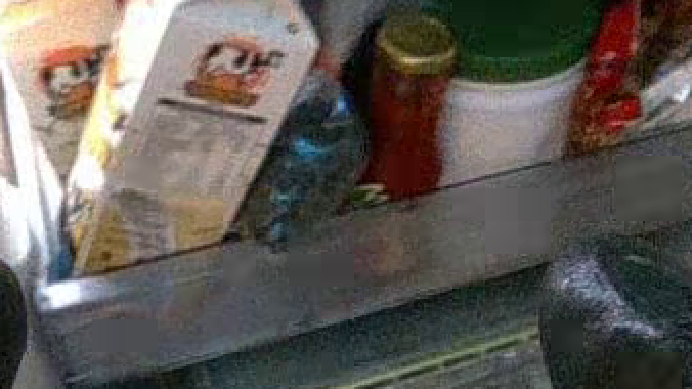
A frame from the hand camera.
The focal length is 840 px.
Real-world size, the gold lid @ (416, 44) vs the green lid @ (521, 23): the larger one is the green lid.
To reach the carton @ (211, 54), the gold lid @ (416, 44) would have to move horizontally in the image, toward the left.
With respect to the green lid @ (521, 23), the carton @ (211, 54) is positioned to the left in the frame.
